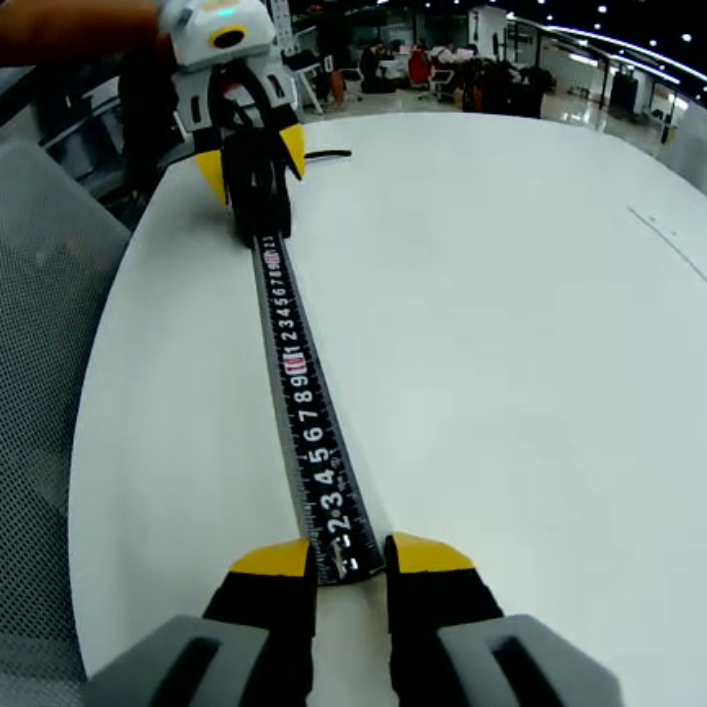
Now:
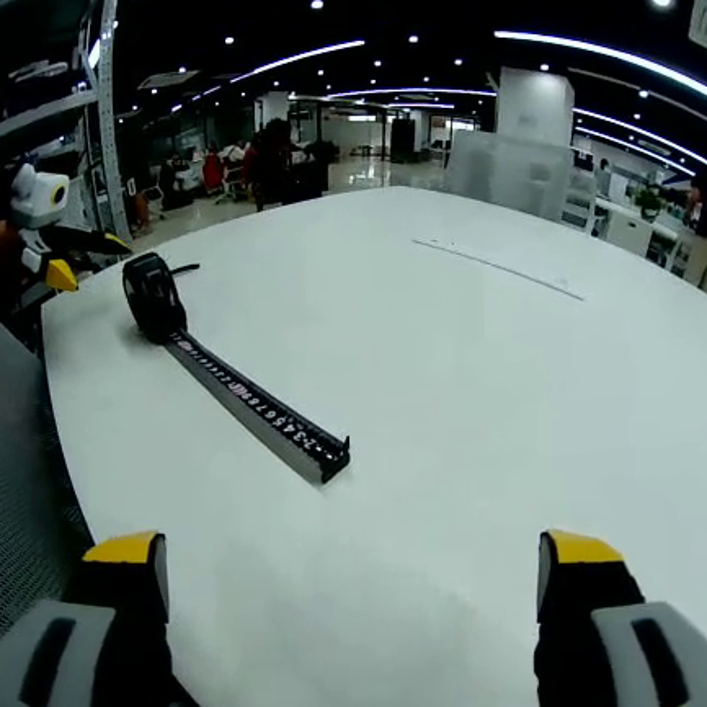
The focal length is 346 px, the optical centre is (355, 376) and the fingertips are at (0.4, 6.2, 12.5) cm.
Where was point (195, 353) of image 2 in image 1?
[276, 274]
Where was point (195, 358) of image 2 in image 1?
[269, 279]
